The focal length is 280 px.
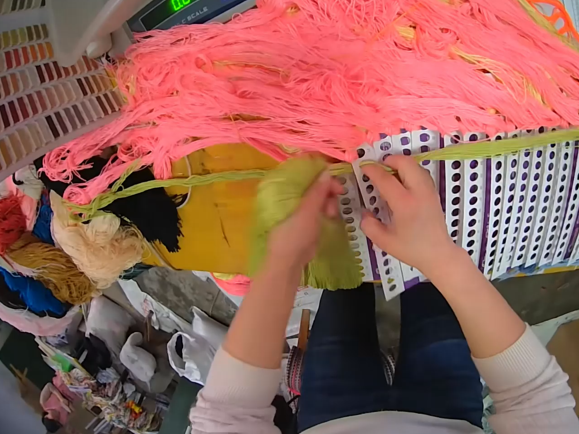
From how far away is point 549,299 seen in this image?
0.973 m

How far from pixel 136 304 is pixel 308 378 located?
68.52 inches

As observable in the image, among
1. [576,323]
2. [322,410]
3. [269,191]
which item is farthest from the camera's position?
[576,323]

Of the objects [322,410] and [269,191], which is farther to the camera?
[322,410]

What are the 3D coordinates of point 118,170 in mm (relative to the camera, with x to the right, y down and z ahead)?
(-239, -58, 328)

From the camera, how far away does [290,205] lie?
0.262m

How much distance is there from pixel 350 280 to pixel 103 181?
36.8cm

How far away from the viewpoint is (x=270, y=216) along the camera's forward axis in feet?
0.874

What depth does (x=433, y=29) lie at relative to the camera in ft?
0.602

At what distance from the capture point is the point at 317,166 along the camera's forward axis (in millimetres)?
270

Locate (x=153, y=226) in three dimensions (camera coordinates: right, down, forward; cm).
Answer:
(-21.6, 1.7, 40.3)

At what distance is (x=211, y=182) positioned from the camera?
36.2 centimetres

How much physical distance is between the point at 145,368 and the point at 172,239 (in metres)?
1.514

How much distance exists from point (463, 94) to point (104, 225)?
19.71 inches

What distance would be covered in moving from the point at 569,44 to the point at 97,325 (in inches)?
94.00

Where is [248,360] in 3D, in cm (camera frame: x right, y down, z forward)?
(-4.8, 14.6, 25.8)

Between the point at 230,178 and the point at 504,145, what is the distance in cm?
31.6

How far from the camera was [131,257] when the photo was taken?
43.6 cm

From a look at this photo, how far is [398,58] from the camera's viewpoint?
0.677ft

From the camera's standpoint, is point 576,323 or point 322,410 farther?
point 576,323

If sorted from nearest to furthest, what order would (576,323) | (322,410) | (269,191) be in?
(269,191) → (322,410) → (576,323)

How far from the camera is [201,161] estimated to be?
0.351m
